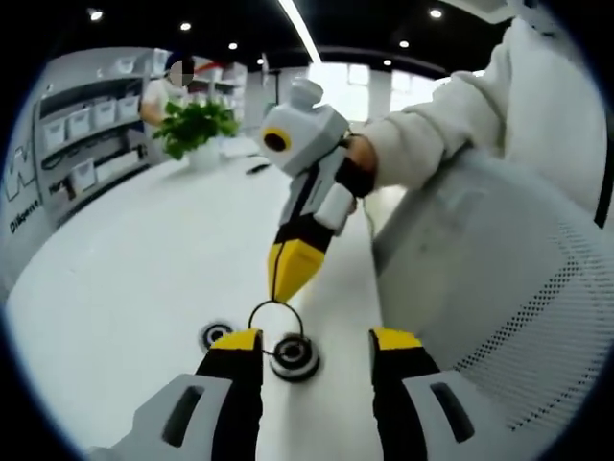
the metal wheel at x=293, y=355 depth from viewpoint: 14.7 centimetres
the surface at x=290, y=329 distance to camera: 18.8 centimetres
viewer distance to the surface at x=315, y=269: 15.0 centimetres
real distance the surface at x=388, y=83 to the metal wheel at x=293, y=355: 581.6 centimetres
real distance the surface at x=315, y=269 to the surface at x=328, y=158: 9.7 centimetres
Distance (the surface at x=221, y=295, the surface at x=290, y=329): 9.5 centimetres
